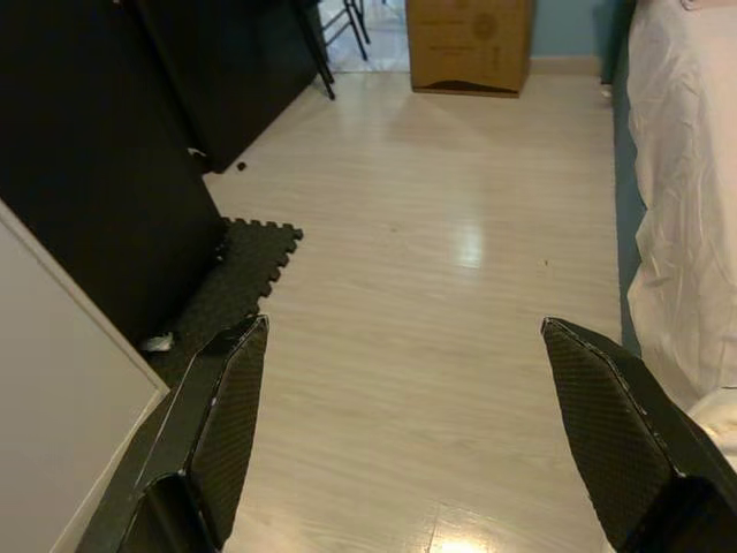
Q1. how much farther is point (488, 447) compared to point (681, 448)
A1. 80.2 centimeters

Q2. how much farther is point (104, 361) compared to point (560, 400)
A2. 75.6 centimeters

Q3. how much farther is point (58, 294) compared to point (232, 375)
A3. 67.8 centimeters

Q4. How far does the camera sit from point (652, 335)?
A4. 69.8 centimeters

